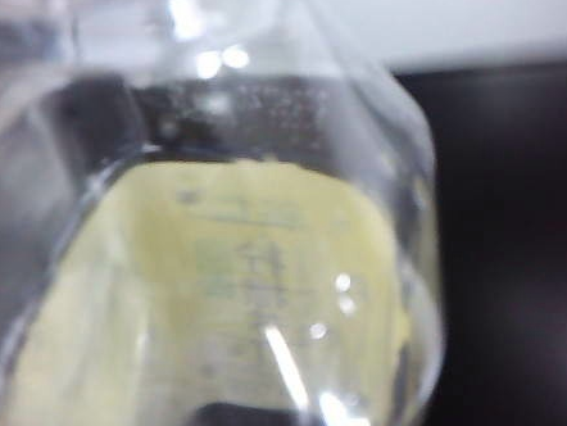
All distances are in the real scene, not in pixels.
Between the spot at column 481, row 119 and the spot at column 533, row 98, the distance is 1.7cm.
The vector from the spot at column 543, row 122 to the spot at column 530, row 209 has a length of 2.8cm.
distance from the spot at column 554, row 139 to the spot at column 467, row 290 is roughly 5.6cm
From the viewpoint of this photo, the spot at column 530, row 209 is 18.7cm away.
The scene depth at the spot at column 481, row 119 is 18.9cm.
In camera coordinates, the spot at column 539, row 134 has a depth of 18.6cm.
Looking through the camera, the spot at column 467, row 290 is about 19.1cm away.
